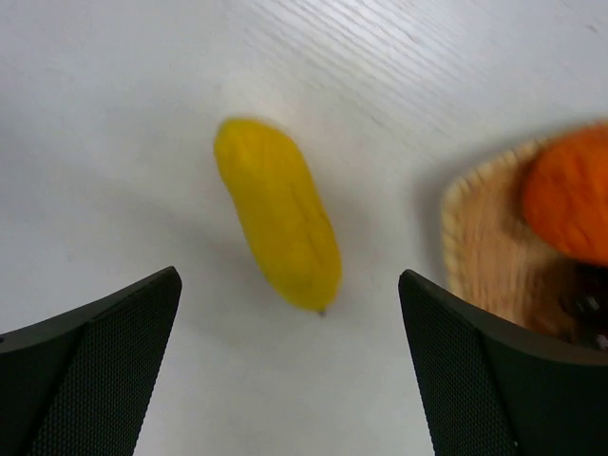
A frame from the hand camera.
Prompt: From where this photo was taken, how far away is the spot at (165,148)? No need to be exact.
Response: 22 centimetres

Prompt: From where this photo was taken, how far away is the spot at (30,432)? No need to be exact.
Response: 7 centimetres

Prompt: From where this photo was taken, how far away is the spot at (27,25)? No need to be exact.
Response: 20 centimetres

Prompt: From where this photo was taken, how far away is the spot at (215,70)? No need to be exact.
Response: 20 centimetres

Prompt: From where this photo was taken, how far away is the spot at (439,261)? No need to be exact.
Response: 24 centimetres

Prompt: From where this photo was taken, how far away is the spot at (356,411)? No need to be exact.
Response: 29 centimetres

